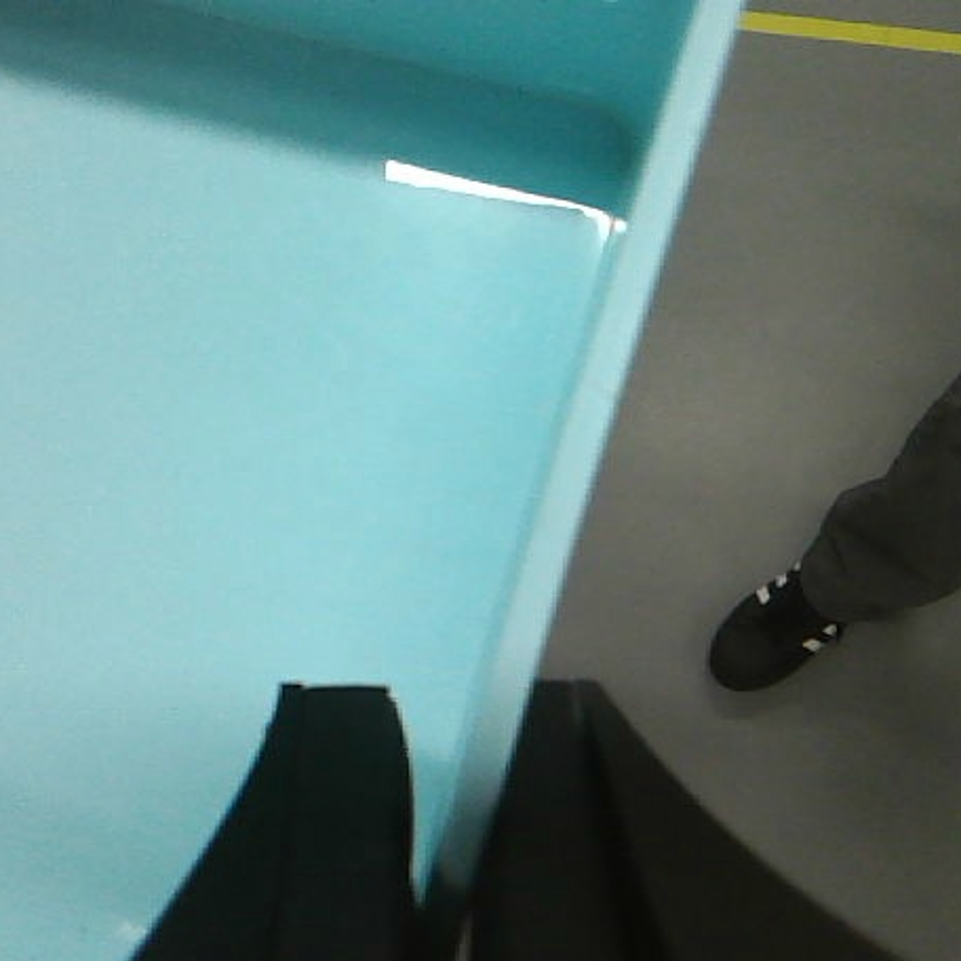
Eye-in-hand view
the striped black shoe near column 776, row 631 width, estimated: 0.14 metres.
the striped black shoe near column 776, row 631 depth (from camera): 1.23 metres.
